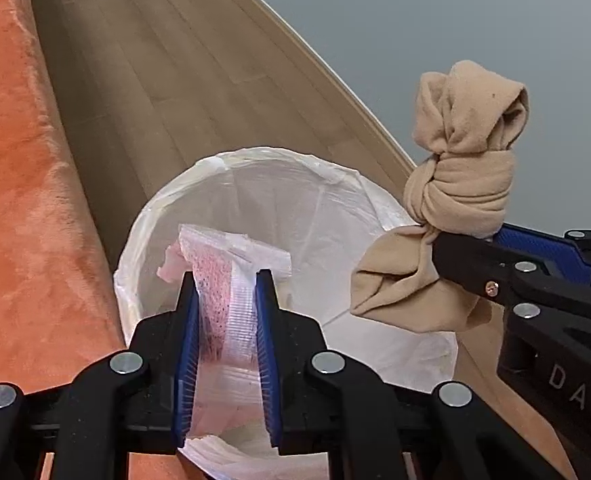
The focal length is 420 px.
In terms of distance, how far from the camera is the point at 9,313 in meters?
0.247

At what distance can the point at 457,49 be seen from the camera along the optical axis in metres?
0.790

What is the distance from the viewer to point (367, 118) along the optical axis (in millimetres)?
1097

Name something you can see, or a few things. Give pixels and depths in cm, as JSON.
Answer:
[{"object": "wood-plank floor", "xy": [171, 40], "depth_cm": 113.8}, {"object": "white liner", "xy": [334, 182], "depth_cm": 35.7}, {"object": "plastic bag", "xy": [226, 277], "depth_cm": 12.5}]

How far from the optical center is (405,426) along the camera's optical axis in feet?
0.244

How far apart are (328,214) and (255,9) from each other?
1168mm

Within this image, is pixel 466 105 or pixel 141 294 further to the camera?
pixel 141 294

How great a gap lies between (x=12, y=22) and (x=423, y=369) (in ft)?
1.979

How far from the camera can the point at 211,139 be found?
0.997m

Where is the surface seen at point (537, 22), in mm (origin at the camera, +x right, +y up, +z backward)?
(479, 377, -615)

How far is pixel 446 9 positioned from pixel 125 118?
31.95 inches

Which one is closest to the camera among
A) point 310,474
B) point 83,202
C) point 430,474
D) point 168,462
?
point 430,474

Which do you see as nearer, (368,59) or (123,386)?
(123,386)

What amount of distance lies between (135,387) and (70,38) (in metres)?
1.318

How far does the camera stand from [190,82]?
1071mm

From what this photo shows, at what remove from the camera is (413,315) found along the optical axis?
0.163m

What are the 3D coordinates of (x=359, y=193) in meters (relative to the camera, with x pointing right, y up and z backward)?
(0.056, 0.039, -0.360)

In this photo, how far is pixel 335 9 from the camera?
1.014 meters
